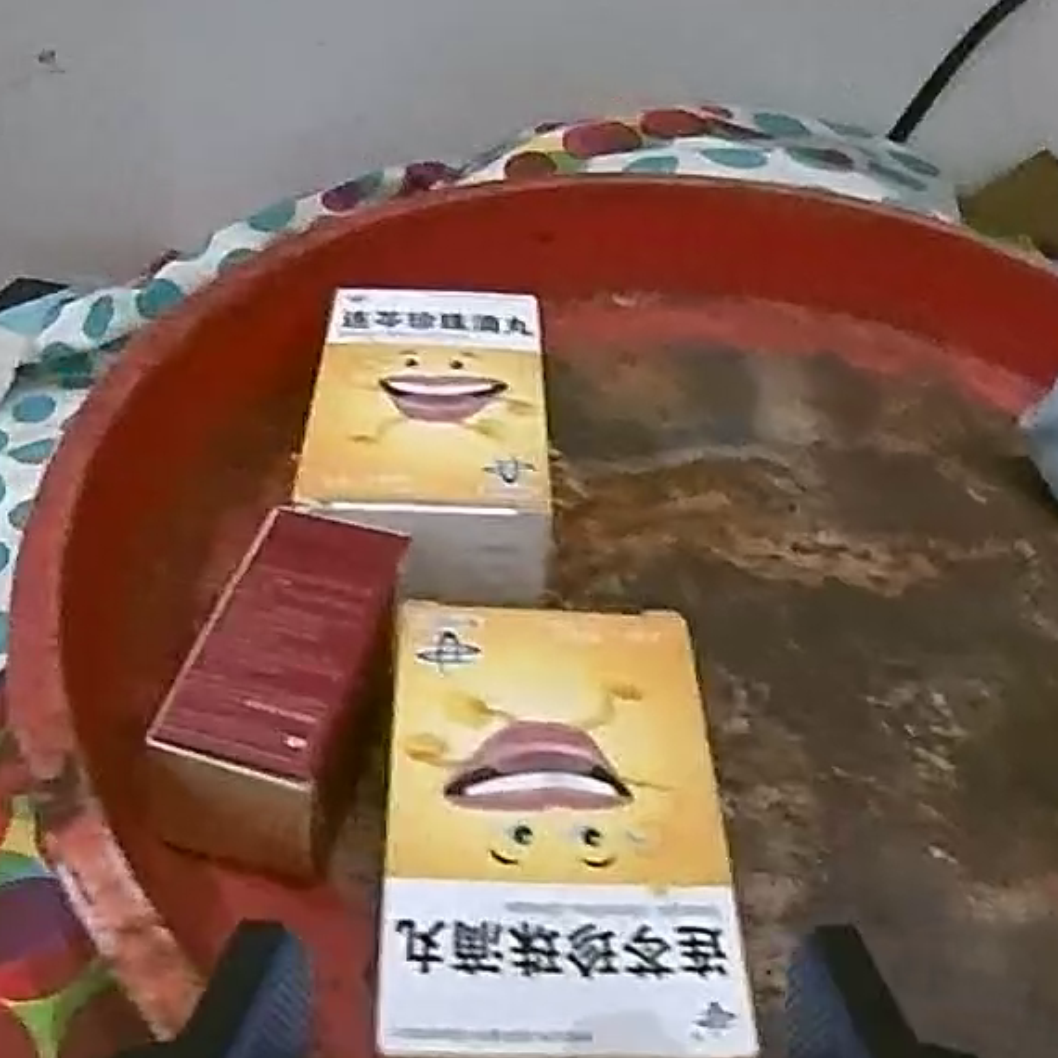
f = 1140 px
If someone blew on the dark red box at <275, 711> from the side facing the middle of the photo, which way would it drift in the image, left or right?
left
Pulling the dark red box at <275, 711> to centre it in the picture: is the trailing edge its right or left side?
left
